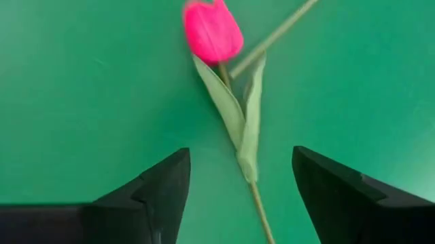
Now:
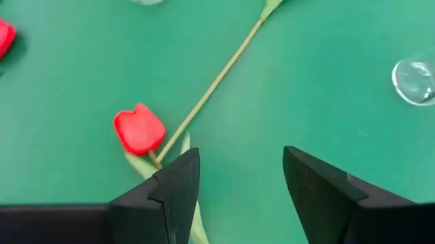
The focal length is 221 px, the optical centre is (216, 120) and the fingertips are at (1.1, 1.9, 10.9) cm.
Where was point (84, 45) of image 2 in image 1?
out of view
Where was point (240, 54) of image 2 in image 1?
out of view
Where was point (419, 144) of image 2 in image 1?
out of view
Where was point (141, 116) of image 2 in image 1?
[219, 14]
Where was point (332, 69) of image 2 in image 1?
out of view
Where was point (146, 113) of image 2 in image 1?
[225, 12]
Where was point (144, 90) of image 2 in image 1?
out of view
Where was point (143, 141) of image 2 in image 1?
[218, 48]
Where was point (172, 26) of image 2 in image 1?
out of view
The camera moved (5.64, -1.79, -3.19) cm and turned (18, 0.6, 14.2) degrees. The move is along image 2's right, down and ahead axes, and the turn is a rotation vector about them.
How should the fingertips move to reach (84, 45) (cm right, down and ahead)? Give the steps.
Same point in image 1: out of view, so can't triangulate
Depth by eye ≈ 23.1 cm
Right of the camera = (x - centre x) × depth / focal length = (84 - 216) × 23.1 / 221 = -13.8 cm
Down from the camera = (y - centre y) × depth / focal length = (45 - 120) × 23.1 / 221 = -7.8 cm
Offset = (right, down, depth) - fingertips = (-13.8, -7.8, 23.1) - (1.1, 1.9, 10.9) = (-14.9, -9.7, 12.2) cm
Between the fingers? no
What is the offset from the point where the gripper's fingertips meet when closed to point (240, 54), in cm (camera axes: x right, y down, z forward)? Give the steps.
Same point in image 1: out of view, so can't triangulate
Depth by eye ≈ 24.4 cm
Right of the camera = (x - centre x) × depth / focal length = (240 - 216) × 24.4 / 221 = 2.6 cm
Down from the camera = (y - centre y) × depth / focal length = (54 - 120) × 24.4 / 221 = -7.3 cm
Offset = (right, down, depth) - fingertips = (2.6, -7.3, 24.4) - (1.1, 1.9, 10.9) = (1.5, -9.2, 13.5) cm
Between the fingers? no
